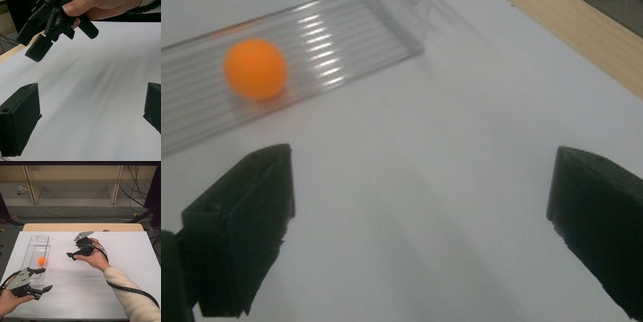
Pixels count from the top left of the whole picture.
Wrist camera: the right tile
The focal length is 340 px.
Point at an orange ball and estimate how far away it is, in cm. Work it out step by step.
Position in the image: (255, 69)
Edge pixels: (224, 70), (286, 70)
Span in the image = 286 - 224 = 62 px
True span ≈ 4.0 cm
Distance from the camera = focal length * true span / span in the image = 340 * 4.0 / 62 = 21.9 cm
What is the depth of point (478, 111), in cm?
24.3
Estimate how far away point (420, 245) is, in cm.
18.8
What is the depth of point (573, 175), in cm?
8.4
